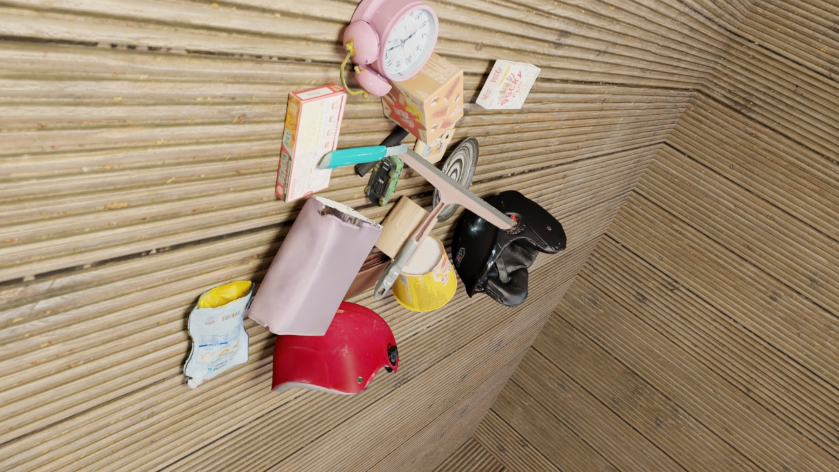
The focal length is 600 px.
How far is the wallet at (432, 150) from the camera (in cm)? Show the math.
Edge pixels: (412, 148), (454, 131)
Actual span ~ 7.8 cm
Span in the image = sqrt((454 - 412)**2 + (148 - 131)**2) = 45 px
Depth = focal length * actual span / span in the image = 600 * 7.8 / 45 = 104.0 cm
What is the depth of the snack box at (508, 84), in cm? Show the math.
Edge pixels: (519, 62), (495, 109)
Actual span ~ 9.8 cm
Span in the image = sqrt((519 - 495)**2 + (109 - 62)**2) = 53 px
Depth = focal length * actual span / span in the image = 600 * 9.8 / 53 = 110.9 cm
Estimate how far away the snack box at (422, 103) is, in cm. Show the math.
Edge pixels: (450, 62), (403, 128)
Actual span ~ 11.5 cm
Span in the image = sqrt((450 - 403)**2 + (128 - 62)**2) = 81 px
Depth = focal length * actual span / span in the image = 600 * 11.5 / 81 = 85.2 cm
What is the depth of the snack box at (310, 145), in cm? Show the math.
Edge pixels: (319, 86), (303, 197)
Actual span ~ 14.7 cm
Span in the image = sqrt((319 - 303)**2 + (197 - 86)**2) = 112 px
Depth = focal length * actual span / span in the image = 600 * 14.7 / 112 = 78.8 cm
